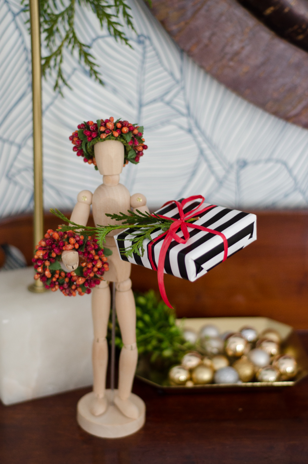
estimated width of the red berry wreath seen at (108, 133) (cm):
7.4
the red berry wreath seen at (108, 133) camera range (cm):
61.0
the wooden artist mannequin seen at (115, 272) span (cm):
28.9
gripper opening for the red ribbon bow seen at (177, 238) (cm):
8.0
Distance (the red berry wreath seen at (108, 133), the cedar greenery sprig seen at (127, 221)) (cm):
8.9
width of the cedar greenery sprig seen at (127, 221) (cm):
4.3
